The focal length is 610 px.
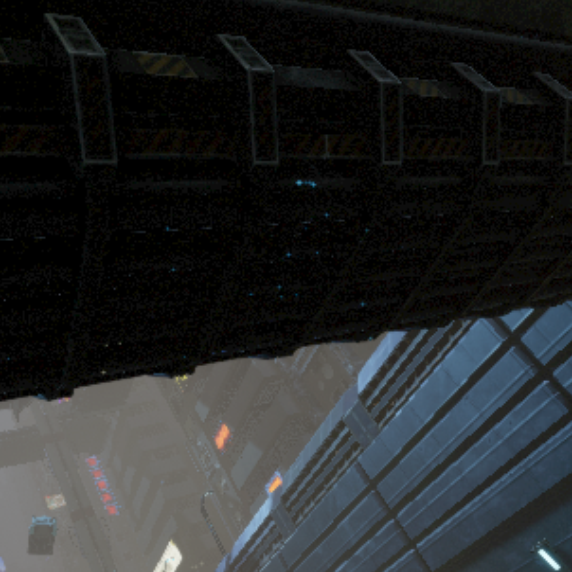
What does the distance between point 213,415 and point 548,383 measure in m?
33.4

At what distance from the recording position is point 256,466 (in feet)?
128

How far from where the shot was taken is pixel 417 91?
6.13 metres

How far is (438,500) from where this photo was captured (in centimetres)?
1486

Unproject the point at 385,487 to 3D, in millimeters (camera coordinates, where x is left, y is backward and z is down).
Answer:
(-2676, -16228, 5562)

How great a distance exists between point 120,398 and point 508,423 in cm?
4789

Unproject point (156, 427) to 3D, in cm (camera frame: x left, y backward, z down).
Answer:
(1402, -6252, 1537)

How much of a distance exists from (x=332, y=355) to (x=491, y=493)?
2311 centimetres

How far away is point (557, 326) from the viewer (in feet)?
41.0

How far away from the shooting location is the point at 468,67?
6.79m

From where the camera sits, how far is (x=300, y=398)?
118 ft

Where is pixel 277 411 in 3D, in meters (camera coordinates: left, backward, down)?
(0.58, -36.40, 7.85)

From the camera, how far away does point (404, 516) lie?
15734mm

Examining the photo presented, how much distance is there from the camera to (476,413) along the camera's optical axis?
14.0m

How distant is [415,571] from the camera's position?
50.9 ft

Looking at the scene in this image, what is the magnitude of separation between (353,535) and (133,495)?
52.9 metres

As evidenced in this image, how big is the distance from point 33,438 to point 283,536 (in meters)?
45.9

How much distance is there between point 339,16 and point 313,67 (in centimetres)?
52
